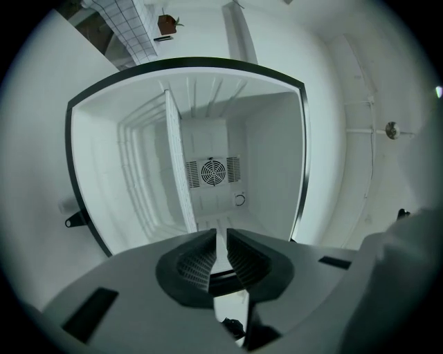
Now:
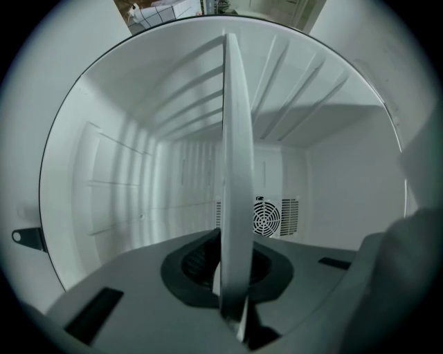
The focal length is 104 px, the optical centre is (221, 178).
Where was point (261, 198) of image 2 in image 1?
[211, 158]
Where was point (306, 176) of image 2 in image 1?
[245, 140]
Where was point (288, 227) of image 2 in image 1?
[233, 176]
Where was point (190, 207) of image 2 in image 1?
[165, 170]
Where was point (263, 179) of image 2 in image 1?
[211, 145]
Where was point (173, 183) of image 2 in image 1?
[151, 156]
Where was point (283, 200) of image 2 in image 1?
[227, 158]
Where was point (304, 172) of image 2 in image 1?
[244, 137]
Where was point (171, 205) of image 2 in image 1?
[152, 171]
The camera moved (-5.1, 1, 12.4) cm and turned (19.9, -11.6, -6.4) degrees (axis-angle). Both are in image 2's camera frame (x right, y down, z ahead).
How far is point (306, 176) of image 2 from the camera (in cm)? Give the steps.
Same point in image 1: (245, 140)
Lens distortion: too large to triangulate
Depth by eye ≈ 22.3 cm
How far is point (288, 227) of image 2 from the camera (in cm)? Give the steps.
Same point in image 1: (233, 176)
Lens distortion: too large to triangulate
Depth by eye ≈ 21.1 cm
